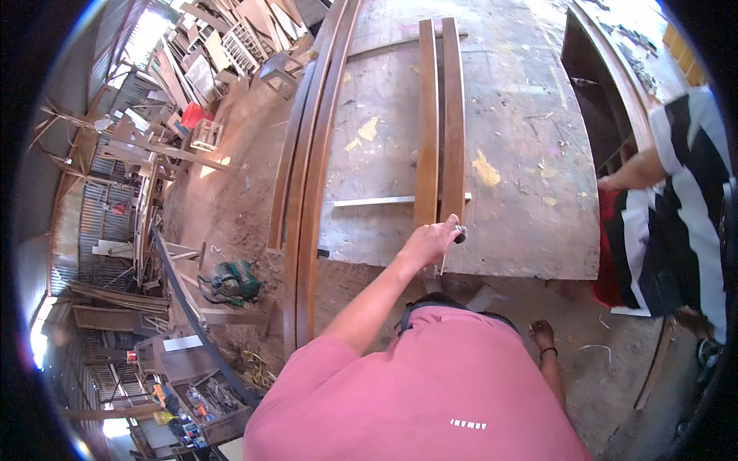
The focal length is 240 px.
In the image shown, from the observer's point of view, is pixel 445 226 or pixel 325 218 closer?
pixel 445 226

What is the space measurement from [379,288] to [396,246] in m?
0.263

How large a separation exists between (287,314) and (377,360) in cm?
59.6

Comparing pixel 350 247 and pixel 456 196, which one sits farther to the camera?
pixel 350 247

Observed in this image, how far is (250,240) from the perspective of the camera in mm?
2067

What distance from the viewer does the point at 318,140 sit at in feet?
2.656

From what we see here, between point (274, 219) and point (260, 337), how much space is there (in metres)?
1.683

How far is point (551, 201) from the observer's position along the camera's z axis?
20.91 inches

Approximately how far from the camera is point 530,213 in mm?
558

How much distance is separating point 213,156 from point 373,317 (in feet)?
12.467

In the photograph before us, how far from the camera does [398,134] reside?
0.731 metres

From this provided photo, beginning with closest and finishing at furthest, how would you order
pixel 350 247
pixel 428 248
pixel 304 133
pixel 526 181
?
pixel 428 248 < pixel 526 181 < pixel 350 247 < pixel 304 133

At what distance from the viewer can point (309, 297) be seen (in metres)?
0.762

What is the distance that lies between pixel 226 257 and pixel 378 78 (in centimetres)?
238.6

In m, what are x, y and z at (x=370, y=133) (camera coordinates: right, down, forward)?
(-0.030, -0.368, 0.778)

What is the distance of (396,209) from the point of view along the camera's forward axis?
2.377 feet

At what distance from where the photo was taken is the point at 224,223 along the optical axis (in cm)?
234.6

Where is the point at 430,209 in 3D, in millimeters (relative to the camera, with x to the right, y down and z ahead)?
(142, -76, 631)

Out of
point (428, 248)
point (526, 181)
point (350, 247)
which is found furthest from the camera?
point (350, 247)

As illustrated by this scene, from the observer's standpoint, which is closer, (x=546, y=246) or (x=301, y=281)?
(x=546, y=246)

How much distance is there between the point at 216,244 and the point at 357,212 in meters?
2.522

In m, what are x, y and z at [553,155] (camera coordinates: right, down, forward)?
(0.517, -0.242, 0.528)

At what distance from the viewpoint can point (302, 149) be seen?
83.4cm
